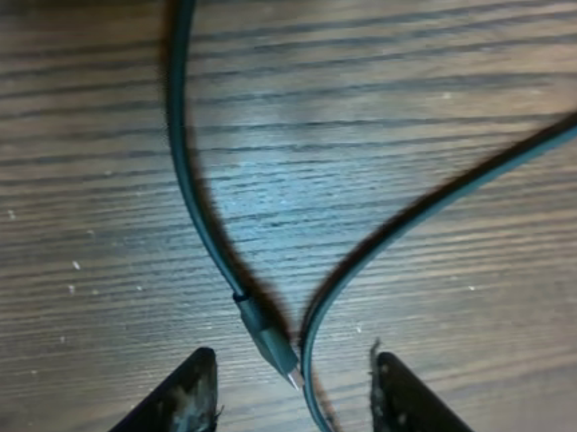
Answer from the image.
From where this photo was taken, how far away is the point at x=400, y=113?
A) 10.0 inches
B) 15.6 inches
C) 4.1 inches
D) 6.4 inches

C

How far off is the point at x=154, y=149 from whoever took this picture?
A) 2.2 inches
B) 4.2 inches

B

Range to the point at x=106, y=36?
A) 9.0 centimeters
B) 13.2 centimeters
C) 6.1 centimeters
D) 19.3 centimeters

A

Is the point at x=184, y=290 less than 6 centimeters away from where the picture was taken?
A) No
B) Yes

A

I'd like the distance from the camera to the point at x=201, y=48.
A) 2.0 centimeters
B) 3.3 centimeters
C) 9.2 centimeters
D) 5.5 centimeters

C

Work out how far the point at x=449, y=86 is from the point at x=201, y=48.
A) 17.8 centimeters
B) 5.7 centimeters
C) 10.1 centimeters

B

